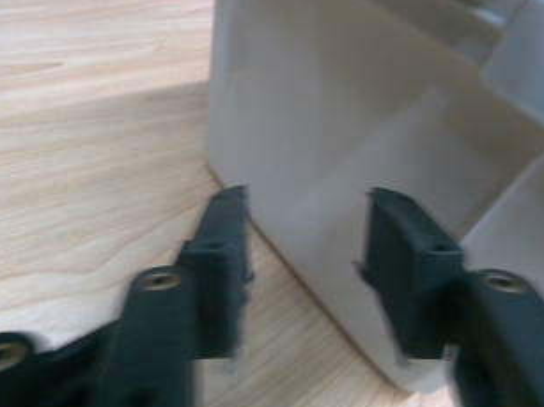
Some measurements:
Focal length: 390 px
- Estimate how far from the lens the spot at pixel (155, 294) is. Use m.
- approximately 0.067 meters
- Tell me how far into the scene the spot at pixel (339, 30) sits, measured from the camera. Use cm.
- approximately 10.7 centimeters
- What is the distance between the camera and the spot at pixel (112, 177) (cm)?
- approximately 19.4 centimeters
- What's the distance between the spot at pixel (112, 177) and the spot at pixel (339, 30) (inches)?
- approximately 5.4 inches
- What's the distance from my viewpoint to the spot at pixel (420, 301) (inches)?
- approximately 3.0 inches
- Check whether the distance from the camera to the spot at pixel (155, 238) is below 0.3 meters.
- yes
